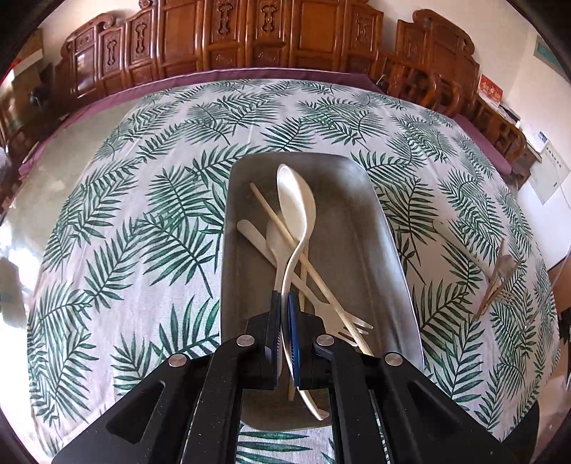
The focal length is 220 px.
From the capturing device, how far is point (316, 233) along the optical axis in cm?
20.8

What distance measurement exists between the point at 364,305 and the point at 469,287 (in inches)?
6.03

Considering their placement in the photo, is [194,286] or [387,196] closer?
[194,286]

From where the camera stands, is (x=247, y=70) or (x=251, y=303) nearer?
(x=251, y=303)

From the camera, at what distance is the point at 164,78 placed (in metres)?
0.800

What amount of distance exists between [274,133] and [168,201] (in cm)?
18.0

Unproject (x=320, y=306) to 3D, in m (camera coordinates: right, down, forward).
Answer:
(0.028, 0.050, 0.167)

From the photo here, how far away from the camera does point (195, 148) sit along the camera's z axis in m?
0.270

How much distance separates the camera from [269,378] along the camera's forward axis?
6.4cm

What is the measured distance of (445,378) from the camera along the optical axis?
140 mm

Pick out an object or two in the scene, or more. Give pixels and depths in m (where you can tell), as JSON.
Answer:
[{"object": "wooden spatula", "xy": [275, 246], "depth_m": 0.185}, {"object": "palm-leaf cloth", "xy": [142, 221], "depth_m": 0.204}, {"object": "grey metal tray", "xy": [360, 228], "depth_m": 0.200}, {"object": "wooden fork", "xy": [345, 320], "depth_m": 0.156}, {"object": "cream wooden spoon", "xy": [298, 211], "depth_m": 0.159}, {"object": "chopstick", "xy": [284, 230]}]

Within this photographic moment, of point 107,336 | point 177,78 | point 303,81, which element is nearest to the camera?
point 107,336

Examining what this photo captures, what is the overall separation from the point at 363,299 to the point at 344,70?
47.38 inches

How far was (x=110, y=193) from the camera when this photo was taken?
0.220m

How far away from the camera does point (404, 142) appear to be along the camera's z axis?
0.328 metres

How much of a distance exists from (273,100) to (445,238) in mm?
378

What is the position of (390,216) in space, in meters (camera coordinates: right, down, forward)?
(0.122, -0.030, 0.232)

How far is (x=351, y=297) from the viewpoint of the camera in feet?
0.589
